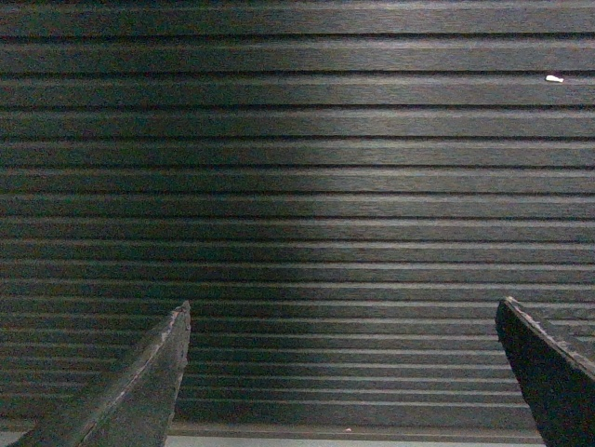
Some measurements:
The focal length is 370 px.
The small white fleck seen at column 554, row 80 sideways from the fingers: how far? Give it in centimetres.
To be in line with the small white fleck seen at column 554, row 80, the fingertips should slide 16.0 cm to the right.
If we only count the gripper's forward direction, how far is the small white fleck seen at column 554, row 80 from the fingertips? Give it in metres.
The forward offset of the small white fleck seen at column 554, row 80 from the gripper's fingertips along the tool axis is 0.202 m.
